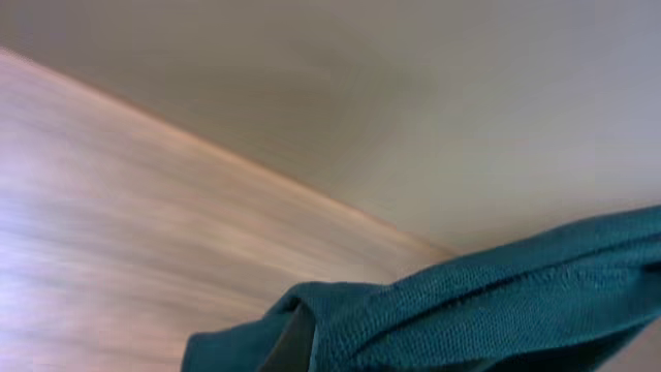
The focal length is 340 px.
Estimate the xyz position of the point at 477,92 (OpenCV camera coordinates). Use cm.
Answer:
(19.2, -12.4, 43.9)

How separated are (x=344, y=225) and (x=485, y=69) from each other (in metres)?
0.357

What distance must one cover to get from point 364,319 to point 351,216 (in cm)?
59.5

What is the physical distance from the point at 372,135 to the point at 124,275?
38.1cm

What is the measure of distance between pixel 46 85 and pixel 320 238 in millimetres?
464

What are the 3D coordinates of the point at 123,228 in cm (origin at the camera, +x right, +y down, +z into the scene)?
(-26.4, 5.4, 42.3)

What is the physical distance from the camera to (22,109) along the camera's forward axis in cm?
43.1

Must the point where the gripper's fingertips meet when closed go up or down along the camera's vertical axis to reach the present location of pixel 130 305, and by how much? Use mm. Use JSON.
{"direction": "down", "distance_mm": 104}

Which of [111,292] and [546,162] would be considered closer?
[111,292]

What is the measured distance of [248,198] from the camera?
551 millimetres

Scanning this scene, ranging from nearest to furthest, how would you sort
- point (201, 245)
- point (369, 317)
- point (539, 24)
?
point (369, 317), point (539, 24), point (201, 245)

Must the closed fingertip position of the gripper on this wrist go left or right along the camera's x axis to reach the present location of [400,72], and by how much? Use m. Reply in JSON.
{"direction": "right", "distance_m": 0.089}

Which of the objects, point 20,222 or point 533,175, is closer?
point 20,222

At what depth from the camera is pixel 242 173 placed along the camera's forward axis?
0.573 metres

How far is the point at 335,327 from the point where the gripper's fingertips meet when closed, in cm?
2.6

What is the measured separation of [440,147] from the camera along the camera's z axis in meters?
0.523

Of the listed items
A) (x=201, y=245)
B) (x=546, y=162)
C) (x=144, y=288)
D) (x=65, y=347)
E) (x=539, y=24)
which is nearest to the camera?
(x=65, y=347)

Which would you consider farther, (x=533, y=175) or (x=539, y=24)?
(x=533, y=175)

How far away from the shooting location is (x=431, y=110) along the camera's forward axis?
18.45 inches

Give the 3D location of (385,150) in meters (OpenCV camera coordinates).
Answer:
(0.087, -0.058, 0.540)

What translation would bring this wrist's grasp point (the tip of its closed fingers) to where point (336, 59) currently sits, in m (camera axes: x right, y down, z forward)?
(0.007, -0.195, 0.329)

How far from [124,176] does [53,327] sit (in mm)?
198

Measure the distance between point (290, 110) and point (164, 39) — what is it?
0.185m

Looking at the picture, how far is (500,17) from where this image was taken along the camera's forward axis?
363 millimetres

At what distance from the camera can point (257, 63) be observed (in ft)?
1.444

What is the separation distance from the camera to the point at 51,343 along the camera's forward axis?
33.1 cm

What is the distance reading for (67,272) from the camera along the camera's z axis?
368 mm
